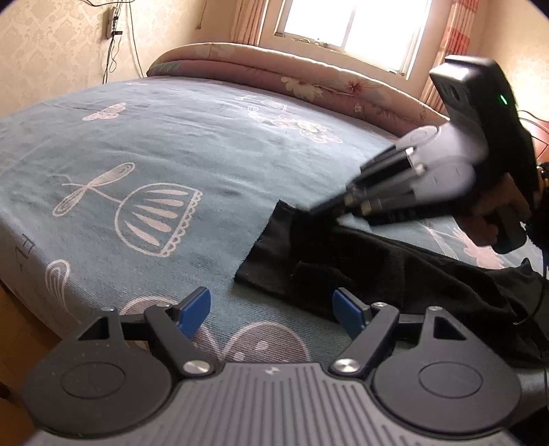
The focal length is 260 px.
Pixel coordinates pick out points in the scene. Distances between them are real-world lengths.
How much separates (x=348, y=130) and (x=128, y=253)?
70.6cm

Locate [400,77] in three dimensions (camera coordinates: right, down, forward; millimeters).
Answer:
(1314, -1563, 2009)

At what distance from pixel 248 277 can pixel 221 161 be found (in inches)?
7.76

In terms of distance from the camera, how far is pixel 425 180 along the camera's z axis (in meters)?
0.16

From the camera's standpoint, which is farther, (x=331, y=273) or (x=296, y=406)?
(x=331, y=273)

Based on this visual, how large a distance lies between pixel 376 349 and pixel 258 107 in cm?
68.3

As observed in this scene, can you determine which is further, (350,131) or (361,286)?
(350,131)

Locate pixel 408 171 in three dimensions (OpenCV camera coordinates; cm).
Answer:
(11.1, -4.8, 18.2)

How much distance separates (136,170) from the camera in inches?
10.74

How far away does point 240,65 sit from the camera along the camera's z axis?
3.130 ft

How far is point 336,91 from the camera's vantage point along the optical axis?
0.95 meters

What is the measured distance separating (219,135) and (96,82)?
1389 millimetres

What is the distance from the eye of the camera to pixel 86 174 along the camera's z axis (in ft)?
0.81

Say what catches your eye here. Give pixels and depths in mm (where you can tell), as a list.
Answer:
- rolled floral quilt (308, 79): 950 mm
- black garment (394, 268): 203 mm
- power strip (113, 20)
- bright window (349, 24)
- blue-grey bed sheet (171, 137): 363 mm

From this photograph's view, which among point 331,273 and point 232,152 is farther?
point 232,152

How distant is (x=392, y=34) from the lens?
1839mm

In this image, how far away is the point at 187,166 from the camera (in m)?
0.30

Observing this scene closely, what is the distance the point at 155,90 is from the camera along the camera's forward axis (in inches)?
25.06
